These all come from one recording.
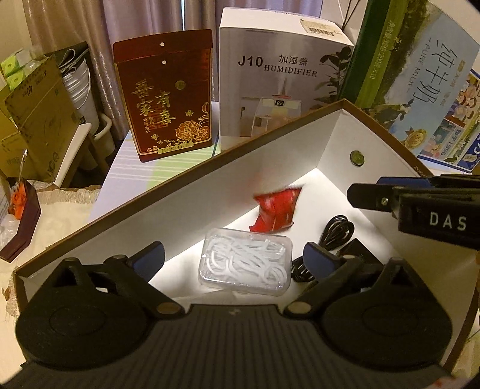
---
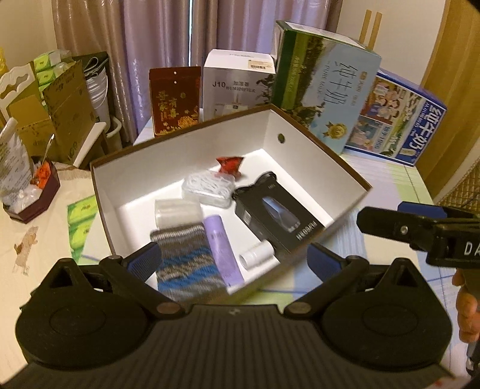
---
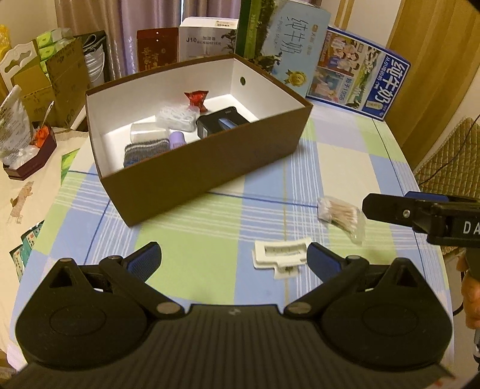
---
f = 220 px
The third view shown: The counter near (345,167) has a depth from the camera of 43.2 cm.
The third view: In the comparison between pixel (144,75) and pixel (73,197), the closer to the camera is pixel (73,197).
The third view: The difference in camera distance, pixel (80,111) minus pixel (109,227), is 68.0 cm.
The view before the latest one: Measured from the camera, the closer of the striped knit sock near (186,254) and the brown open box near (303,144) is the striped knit sock.
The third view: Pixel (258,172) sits 39.8 cm from the camera.
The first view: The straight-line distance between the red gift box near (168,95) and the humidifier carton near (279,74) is 12.3 cm.
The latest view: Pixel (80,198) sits 32.4 cm from the camera.
